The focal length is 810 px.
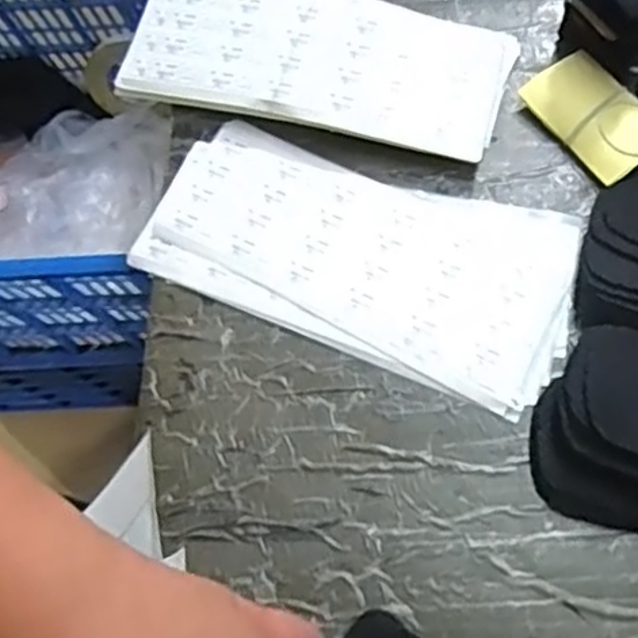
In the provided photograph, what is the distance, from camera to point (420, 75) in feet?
1.724

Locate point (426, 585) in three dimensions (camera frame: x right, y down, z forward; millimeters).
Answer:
(61, 145, 466)

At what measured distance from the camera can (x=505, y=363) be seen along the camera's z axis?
489 millimetres

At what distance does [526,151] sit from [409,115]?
0.087 meters

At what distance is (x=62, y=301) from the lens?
87.1 centimetres

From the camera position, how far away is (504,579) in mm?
461

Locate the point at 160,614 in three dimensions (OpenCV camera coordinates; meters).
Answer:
(-0.062, 0.118, 0.364)

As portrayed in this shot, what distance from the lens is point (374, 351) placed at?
1.664 feet

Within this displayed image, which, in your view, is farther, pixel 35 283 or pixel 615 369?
pixel 35 283

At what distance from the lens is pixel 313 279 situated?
0.523 m

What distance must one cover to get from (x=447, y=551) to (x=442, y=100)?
277 millimetres

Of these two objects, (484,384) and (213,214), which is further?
(213,214)

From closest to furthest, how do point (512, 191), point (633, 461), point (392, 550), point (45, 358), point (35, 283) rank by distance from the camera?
point (633, 461) < point (392, 550) < point (512, 191) < point (35, 283) < point (45, 358)

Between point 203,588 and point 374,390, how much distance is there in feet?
0.535

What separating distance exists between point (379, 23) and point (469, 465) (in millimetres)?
299

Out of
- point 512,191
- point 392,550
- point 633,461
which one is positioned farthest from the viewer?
point 512,191

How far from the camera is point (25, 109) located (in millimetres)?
1103

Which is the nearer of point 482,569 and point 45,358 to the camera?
point 482,569

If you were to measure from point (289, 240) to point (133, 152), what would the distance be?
0.618 metres

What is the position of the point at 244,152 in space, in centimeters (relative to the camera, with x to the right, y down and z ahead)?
(-5.0, -11.4, 55.6)

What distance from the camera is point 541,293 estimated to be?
0.498 metres

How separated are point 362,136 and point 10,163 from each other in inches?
28.55

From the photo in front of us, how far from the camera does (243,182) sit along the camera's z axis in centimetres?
54.8
